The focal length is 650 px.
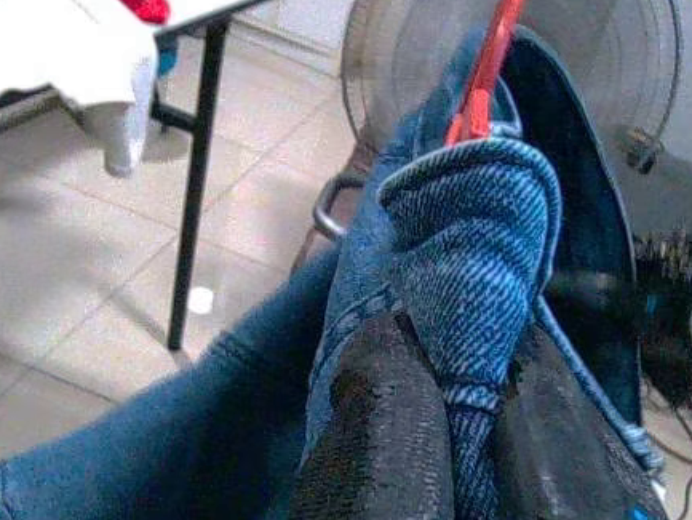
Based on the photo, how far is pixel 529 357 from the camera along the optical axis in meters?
0.072

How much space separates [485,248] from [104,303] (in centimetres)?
131.0

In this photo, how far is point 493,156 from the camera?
7.7 cm

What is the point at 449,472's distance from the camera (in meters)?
0.060

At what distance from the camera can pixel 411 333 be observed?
0.074 m

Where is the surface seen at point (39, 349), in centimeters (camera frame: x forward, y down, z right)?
(115.4, 15.7, -53.1)

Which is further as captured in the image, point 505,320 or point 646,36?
point 646,36

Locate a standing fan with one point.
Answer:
[518, 21]

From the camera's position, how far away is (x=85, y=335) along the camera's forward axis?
1208 millimetres

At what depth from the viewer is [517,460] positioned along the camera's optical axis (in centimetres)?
5.9

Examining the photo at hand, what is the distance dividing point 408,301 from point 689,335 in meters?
0.238

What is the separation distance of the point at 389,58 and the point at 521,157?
2.852ft

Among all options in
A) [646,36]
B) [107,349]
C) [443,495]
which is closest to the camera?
[443,495]

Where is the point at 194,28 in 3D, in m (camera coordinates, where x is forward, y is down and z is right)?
(0.753, -0.260, -0.169)

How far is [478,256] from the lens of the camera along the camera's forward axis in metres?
0.073

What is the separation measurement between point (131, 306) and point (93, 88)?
2.718 feet

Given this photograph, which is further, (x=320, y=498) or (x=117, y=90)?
(x=117, y=90)

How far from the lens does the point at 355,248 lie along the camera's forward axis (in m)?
0.121
